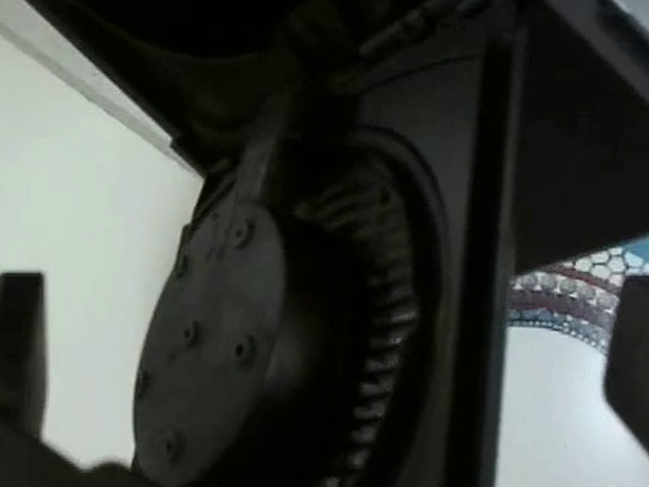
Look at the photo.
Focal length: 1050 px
In this image, the depth of the black lid at (320,325) is roughly 24.8 cm.
In this image, the depth of the surface at (129,148) is roughly 83.9 cm.
In this image, the depth of the surface at (589,483) is roughly 75.5 cm.
In this image, the depth of the surface at (131,218) is roughly 81.8 cm.
